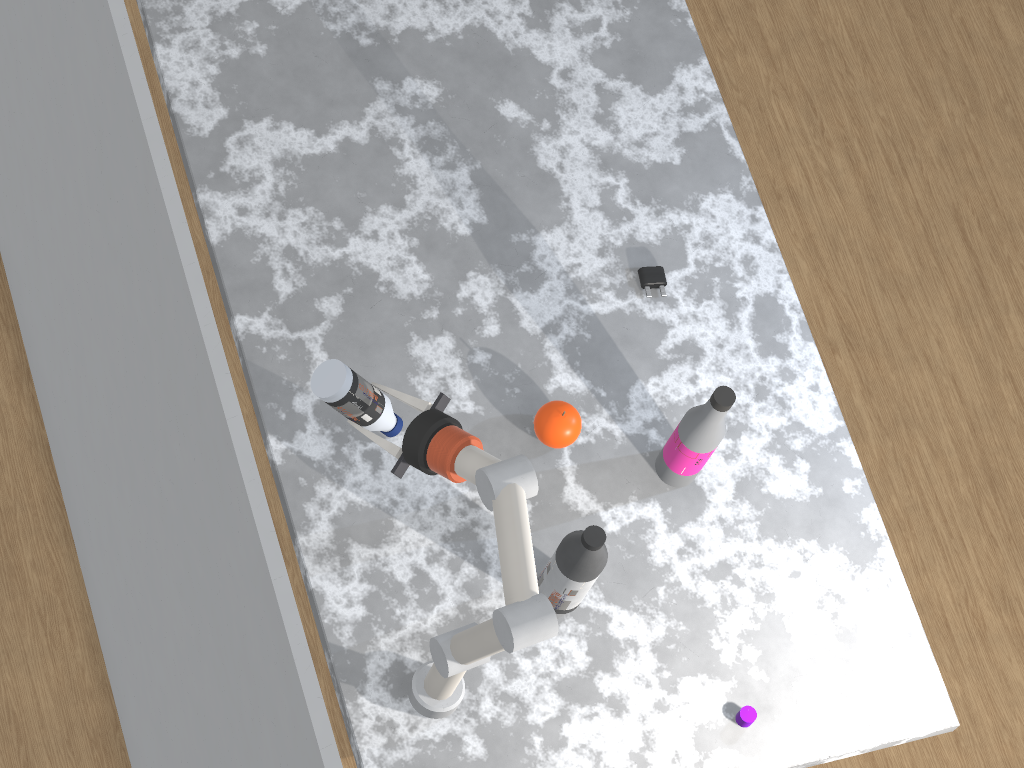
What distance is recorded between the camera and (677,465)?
3528mm

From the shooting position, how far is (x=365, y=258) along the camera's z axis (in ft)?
11.909

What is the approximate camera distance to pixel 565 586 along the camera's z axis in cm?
338.0

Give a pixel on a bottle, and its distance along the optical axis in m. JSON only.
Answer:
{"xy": [574, 568], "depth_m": 3.337}

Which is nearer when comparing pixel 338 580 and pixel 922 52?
pixel 338 580

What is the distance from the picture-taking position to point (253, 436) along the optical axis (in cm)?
443.9

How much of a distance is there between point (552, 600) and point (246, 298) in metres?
0.593

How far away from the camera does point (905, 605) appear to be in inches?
141.01

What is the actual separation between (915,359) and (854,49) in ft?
2.204

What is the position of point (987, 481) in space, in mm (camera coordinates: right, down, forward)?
(861, 176, 4723)

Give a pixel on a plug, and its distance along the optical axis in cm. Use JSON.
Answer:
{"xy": [652, 279], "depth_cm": 369.9}

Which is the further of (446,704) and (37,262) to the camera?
(37,262)

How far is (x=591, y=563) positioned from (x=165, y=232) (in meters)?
0.684

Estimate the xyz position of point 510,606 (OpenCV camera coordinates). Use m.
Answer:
(-0.002, 0.254, 2.977)

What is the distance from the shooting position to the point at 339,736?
13.915ft

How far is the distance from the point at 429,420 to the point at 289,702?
15.73 inches

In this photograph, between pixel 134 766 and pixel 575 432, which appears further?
pixel 134 766

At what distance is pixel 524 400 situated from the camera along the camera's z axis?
3.588 m

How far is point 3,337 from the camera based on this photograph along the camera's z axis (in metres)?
4.416
